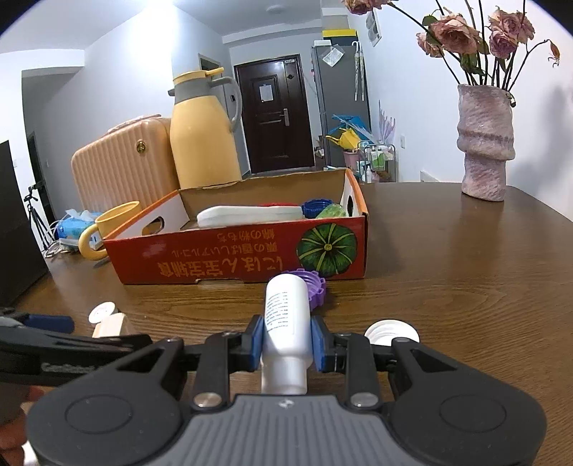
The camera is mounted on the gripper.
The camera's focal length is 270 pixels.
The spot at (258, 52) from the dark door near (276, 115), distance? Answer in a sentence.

distance from the spot at (258, 52) to the dark door near (276, 115) is roughly 4.2 feet

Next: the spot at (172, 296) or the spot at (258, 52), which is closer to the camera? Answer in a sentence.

Of the spot at (172, 296) and the spot at (258, 52), the shallower in depth is the spot at (172, 296).

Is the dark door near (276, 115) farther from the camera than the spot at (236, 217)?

yes

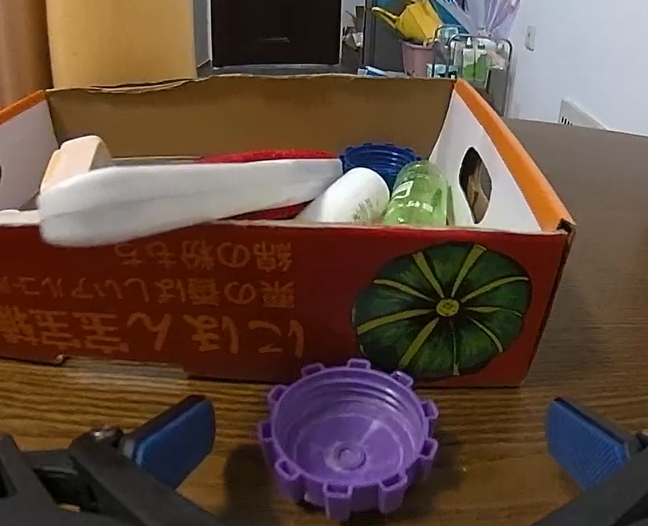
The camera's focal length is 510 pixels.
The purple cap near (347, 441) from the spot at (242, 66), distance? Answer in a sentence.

distance from the purple cap near (347, 441) to the spot at (242, 66) is roughly 15.5 feet

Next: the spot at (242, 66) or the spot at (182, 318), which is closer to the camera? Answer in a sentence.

Of the spot at (242, 66) and the spot at (182, 318), the shallower in depth is the spot at (182, 318).

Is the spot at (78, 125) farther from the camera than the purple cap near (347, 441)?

yes

